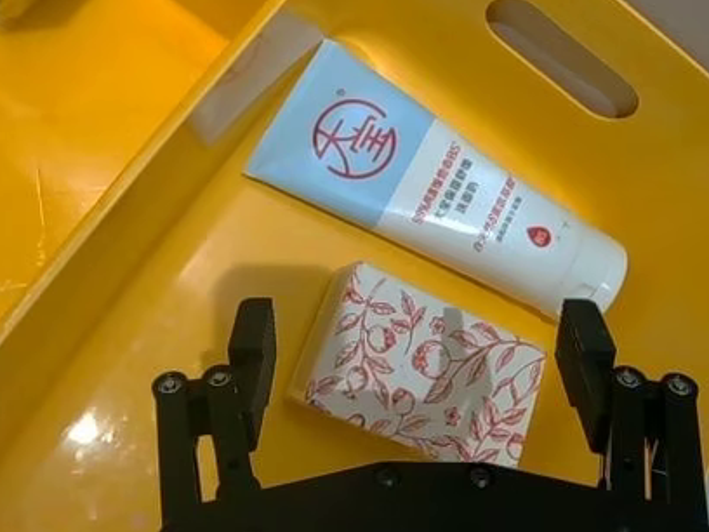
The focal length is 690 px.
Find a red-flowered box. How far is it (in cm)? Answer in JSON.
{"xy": [417, 367], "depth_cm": 28.4}
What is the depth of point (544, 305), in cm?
31.8
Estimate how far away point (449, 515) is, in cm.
11.2
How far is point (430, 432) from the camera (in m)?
0.279
